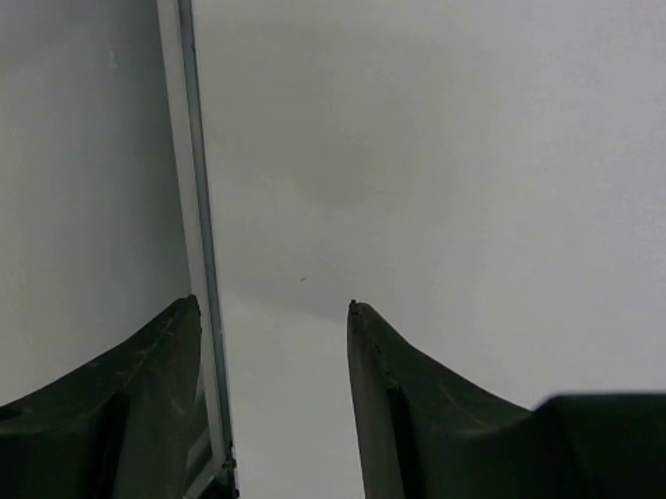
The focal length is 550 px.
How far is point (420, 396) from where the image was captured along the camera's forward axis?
81 millimetres

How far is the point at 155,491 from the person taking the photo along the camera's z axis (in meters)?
0.10

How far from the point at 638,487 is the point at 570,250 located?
0.13m

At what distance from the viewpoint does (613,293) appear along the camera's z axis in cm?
15.6

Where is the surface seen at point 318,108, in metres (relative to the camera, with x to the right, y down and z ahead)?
(-0.005, -0.043, 0.165)

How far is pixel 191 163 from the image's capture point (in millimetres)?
211

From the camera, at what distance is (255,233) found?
0.658 feet

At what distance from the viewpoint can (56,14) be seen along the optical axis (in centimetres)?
21.9

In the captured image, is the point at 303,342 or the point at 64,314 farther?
the point at 64,314

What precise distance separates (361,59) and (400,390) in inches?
3.98

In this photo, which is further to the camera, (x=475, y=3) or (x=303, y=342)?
(x=303, y=342)

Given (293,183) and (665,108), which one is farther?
(293,183)

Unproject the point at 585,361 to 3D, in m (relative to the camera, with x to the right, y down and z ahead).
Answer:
(0.077, 0.034, 0.171)

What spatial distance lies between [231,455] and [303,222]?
19.4cm

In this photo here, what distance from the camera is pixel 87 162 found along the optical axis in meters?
0.26

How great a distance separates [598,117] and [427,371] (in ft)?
0.27

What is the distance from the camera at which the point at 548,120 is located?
141mm
